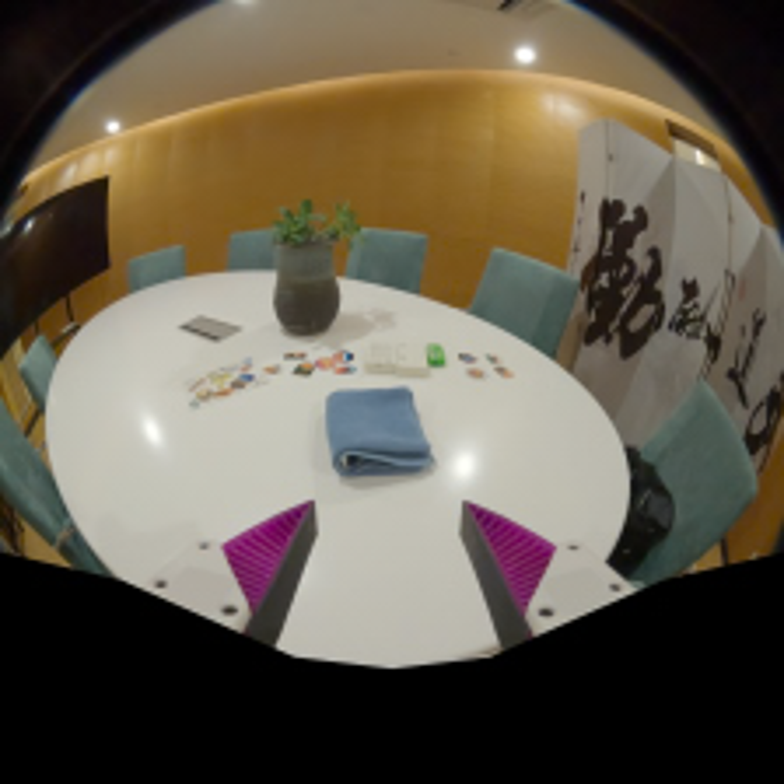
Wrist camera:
In image coordinates, must the potted plant at (306,292) move up or down to reach the blue towel at (369,432)? -> down
I'm curious, is the blue towel at (369,432) narrower than 70 millimetres? -> no
Answer farther or closer: relative to the camera, which way must the potted plant at (306,292) move to reach the blue towel at (369,432)? -> closer
